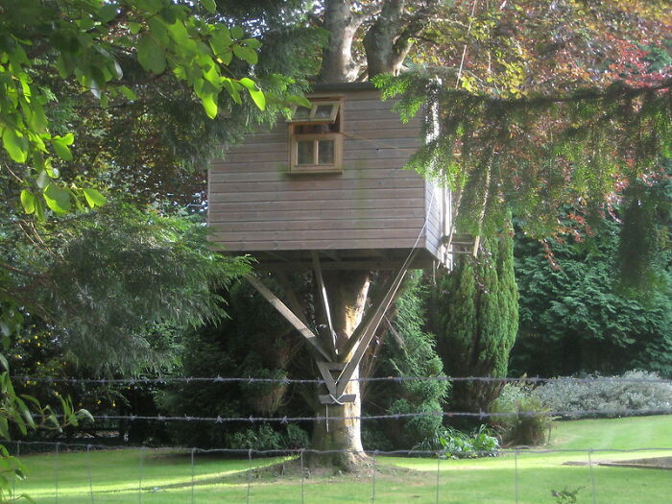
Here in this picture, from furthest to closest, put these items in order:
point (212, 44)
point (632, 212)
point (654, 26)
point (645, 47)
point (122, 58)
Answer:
point (645, 47), point (654, 26), point (122, 58), point (632, 212), point (212, 44)

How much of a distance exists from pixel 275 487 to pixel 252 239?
3.17m

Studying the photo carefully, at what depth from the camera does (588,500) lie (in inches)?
339

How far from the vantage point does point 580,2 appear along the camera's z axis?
40.4 feet

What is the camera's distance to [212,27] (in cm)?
279

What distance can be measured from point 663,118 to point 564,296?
60.3 ft

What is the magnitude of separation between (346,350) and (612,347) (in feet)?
43.1

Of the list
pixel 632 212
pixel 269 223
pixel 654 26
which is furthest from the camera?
pixel 654 26

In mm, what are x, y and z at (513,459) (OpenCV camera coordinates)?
(2739, 3207, 12906)

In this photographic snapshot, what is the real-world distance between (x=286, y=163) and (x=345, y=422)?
11.9 ft

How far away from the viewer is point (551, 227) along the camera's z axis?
4.95 m

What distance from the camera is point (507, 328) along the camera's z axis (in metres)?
17.1

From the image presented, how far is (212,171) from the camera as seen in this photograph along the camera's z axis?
1133cm

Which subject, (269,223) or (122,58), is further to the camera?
(269,223)

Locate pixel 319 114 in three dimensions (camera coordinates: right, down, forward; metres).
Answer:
(-0.22, -1.79, 10.88)

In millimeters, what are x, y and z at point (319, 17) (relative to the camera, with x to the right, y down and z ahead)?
(-259, -3605, 12844)

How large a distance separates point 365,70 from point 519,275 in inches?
429

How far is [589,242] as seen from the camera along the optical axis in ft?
14.9

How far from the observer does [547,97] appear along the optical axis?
15.0 feet

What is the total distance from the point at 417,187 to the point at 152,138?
133 inches

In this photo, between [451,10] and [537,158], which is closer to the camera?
[537,158]

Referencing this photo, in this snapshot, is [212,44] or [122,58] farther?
[122,58]

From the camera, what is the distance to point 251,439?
13508 mm
